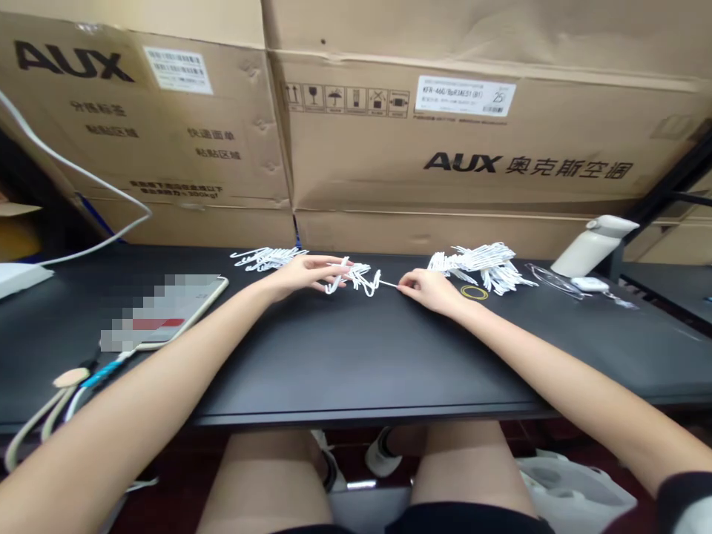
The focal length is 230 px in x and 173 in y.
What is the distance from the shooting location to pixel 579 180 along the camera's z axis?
39.9 centimetres

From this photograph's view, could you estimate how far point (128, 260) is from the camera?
19.55 inches

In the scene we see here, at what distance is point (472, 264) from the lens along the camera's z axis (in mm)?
410

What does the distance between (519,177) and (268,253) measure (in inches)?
19.91

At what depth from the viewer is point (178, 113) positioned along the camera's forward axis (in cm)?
37.0

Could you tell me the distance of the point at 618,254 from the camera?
48.7 cm

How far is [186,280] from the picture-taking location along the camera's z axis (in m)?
0.39

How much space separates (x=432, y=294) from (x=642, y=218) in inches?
21.47

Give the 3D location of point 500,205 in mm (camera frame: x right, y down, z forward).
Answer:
(297, -166, 448)

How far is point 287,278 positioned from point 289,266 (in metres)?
0.03

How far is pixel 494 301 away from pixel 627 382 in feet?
0.70

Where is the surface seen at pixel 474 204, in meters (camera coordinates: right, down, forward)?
(0.239, -0.166, 0.448)

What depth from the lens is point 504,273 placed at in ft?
1.40

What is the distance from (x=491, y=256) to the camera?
16.36 inches

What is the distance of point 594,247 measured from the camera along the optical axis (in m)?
0.43

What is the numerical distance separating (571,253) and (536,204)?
6.57 inches

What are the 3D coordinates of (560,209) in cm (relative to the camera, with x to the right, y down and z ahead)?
(43.1, -16.0, 44.8)
